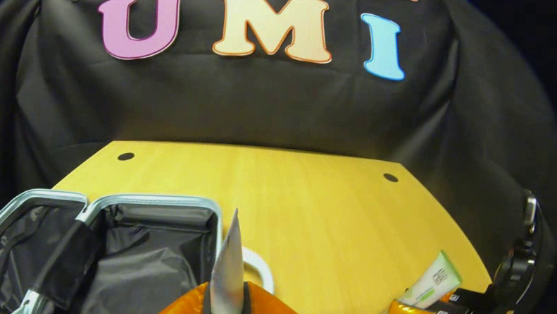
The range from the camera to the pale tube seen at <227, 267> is 9.1 cm.
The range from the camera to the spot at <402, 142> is 77.6 cm.
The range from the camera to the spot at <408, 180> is 67.1 cm.
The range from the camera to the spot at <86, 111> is 54.3 cm.
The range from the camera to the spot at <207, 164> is 57.1 cm.
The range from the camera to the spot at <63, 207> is 26.1 cm.
